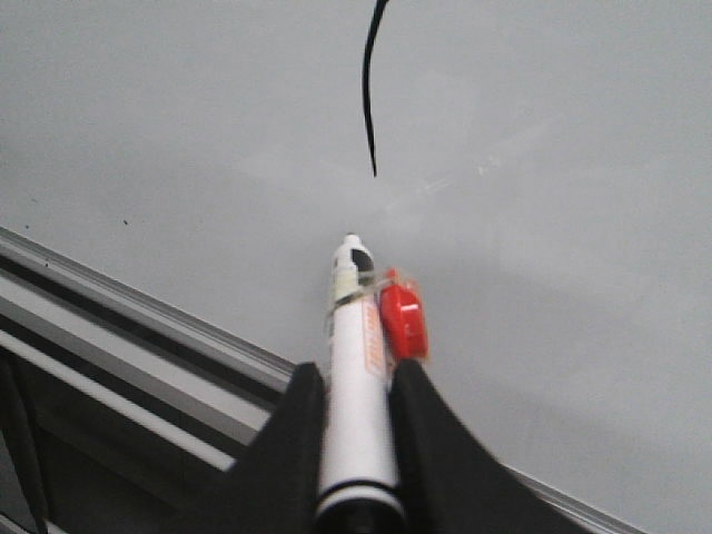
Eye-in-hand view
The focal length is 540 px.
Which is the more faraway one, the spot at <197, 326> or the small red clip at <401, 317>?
The spot at <197, 326>
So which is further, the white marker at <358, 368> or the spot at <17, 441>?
The spot at <17, 441>
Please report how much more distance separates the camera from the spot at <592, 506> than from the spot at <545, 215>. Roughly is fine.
Around 0.05 m
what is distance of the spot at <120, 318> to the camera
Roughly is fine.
Around 0.32 m
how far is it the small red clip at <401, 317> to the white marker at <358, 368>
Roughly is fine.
Around 0.03 m
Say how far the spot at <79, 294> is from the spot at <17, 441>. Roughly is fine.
Around 0.24 m
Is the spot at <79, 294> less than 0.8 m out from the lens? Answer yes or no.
Yes
